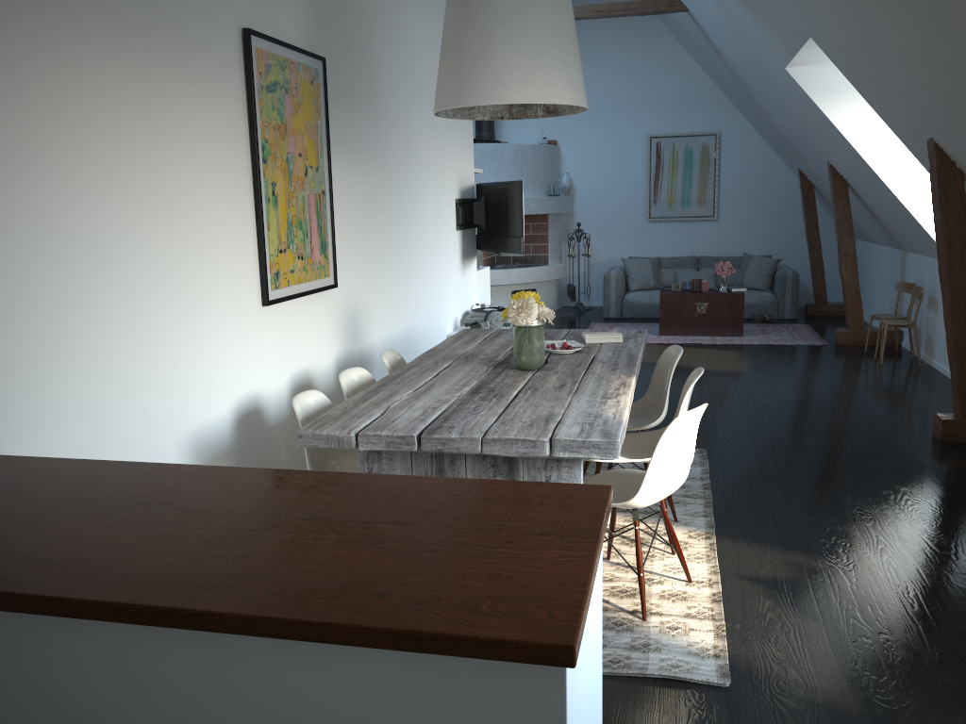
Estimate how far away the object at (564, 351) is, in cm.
434.4
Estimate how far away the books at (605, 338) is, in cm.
469.3
